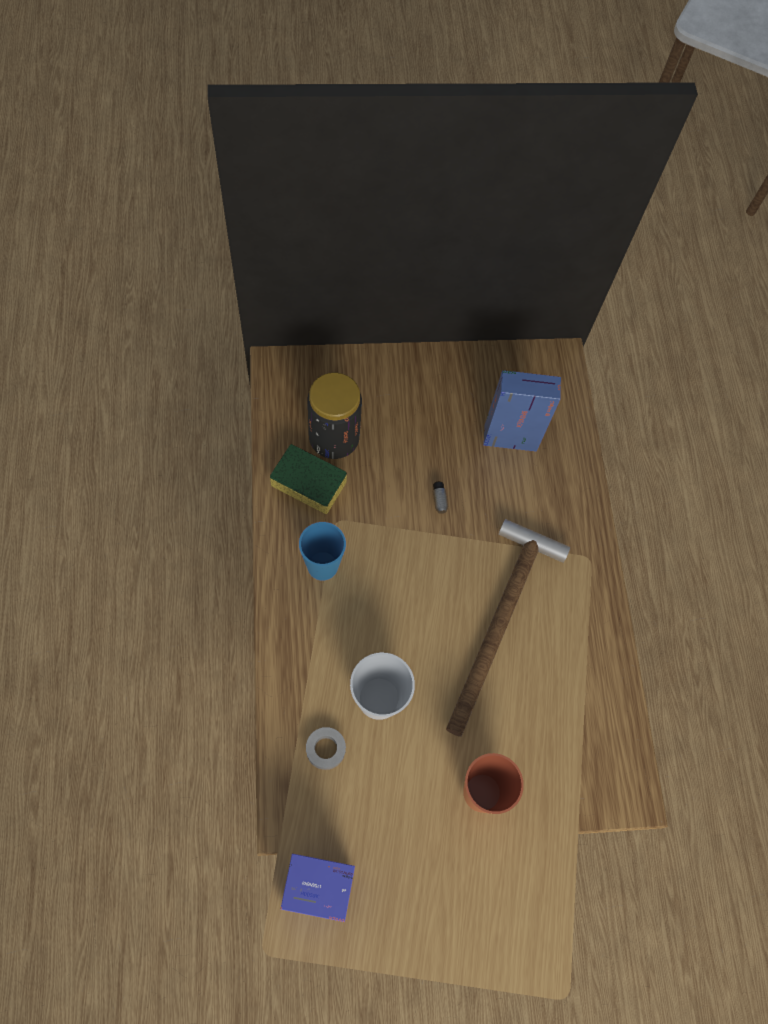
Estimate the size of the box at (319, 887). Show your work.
Real span ≈ 8.0 cm
Edge pixels: (286, 881), (349, 894)
Span in pixels = √((349 - 286)² + (894 - 881)²) = 64 px
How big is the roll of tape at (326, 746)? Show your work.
Real span ≈ 5.7 cm
Edge pixels: (326, 727), (326, 769)
Span in pixels = 769 - 727 = 42 px
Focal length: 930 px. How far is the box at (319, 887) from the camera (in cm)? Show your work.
Distance = focal length · real span / span in pixels = 930 · 8.0 / 64 = 116.2 cm
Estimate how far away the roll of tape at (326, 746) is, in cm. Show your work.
Distance = focal length · real span / span in pixels = 930 · 5.7 / 42 = 126.2 cm
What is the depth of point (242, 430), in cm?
237.2
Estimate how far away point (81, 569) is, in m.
2.20
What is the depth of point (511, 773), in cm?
125.7
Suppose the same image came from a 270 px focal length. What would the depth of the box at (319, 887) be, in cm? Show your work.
Distance = focal length · real span / span in pixels = 270 · 8.0 / 64 = 33.8 cm
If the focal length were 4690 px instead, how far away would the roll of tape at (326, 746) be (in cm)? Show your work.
Distance = focal length · real span / span in pixels = 4690 · 5.7 / 42 = 636.5 cm
